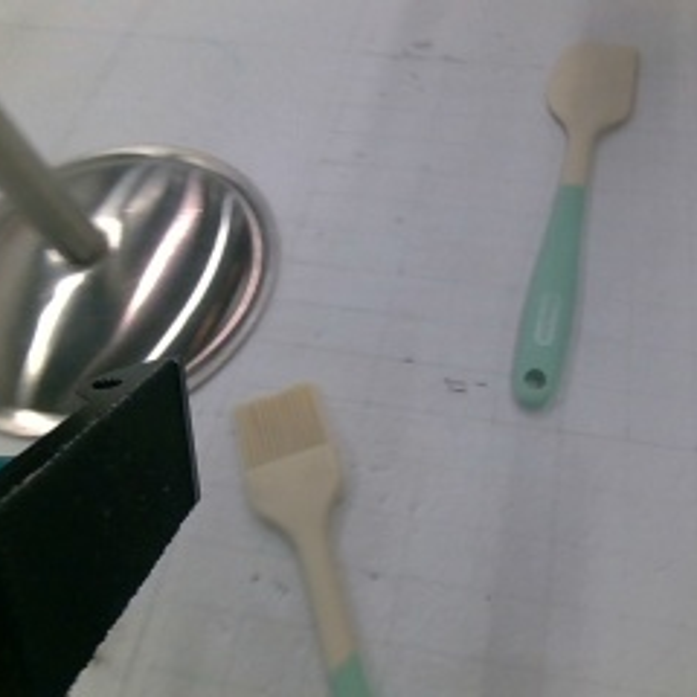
the handle located at [547, 326] width: 0.018 meters.
closer to camera (the spatula located at [593, 79] vs the brush located at [294, 471]): The brush.
true distance the handle located at [547, 326] to the brush located at [294, 471]: 0.108 meters.
camera-to-handle located at [547, 326] distance: 0.243 meters.
